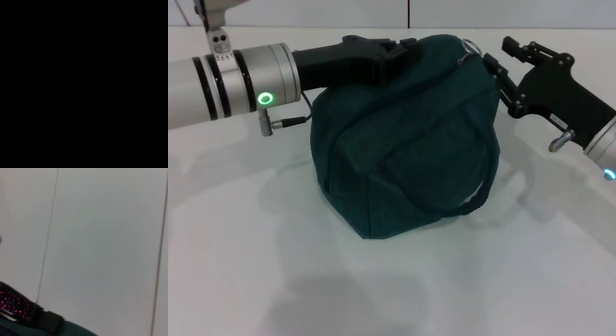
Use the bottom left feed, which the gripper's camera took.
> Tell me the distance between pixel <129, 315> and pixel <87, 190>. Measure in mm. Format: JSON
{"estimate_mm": 314}
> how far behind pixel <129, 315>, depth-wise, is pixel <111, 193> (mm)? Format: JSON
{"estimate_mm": 67}
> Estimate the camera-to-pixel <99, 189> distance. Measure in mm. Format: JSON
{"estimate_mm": 512}
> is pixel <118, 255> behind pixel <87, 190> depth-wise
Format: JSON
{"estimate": false}
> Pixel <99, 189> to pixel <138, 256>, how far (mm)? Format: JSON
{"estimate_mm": 198}
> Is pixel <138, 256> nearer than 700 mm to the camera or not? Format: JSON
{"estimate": true}
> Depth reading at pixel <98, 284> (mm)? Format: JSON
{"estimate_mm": 477}
